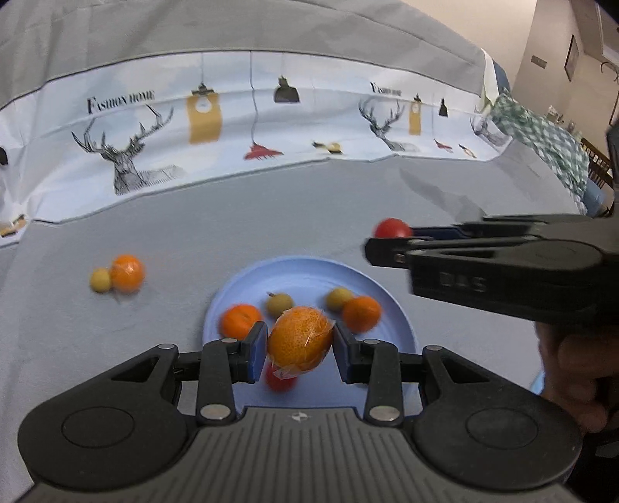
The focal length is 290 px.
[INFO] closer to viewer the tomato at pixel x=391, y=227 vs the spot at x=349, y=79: The tomato at pixel x=391, y=227.
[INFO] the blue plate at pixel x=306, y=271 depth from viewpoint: 318 millimeters.
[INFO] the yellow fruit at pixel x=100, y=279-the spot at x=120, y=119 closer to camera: The yellow fruit at pixel x=100, y=279.
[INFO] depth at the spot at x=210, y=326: 239 millimeters.
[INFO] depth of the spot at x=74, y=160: 359 millimeters.
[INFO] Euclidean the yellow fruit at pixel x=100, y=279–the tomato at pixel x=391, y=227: 282 millimeters.
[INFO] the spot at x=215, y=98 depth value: 458 millimeters.
